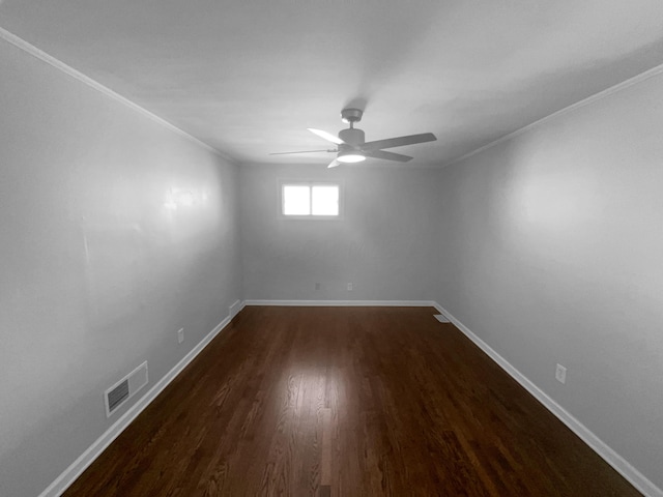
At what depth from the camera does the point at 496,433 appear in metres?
2.08

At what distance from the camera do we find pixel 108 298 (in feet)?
6.45

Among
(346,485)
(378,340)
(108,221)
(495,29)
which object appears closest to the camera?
(495,29)

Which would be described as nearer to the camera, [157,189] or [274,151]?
[157,189]

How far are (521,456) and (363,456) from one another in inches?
40.6

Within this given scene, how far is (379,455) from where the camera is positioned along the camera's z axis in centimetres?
188

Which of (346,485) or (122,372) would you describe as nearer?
(346,485)

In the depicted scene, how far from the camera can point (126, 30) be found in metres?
1.28

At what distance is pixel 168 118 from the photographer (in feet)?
8.20

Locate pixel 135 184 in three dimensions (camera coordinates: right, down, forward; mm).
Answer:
(-1516, -492, 2230)

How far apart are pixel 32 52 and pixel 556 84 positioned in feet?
9.56

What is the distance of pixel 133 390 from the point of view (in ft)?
7.29

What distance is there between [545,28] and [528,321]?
2.30 meters

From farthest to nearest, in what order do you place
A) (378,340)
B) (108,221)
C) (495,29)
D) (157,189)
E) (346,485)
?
(378,340) → (157,189) → (108,221) → (346,485) → (495,29)

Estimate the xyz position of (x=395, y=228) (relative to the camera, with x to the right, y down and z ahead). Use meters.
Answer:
(1.08, -0.34, 4.88)

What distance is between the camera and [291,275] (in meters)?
4.92

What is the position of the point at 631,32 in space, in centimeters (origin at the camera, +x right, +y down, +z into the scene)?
(134, -96, 129)

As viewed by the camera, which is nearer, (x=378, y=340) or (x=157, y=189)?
(x=157, y=189)

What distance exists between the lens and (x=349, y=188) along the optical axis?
15.8 ft

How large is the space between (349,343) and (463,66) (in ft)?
9.74

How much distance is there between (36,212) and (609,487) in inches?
137

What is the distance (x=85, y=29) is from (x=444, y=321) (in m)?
4.60

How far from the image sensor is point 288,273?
4.91m
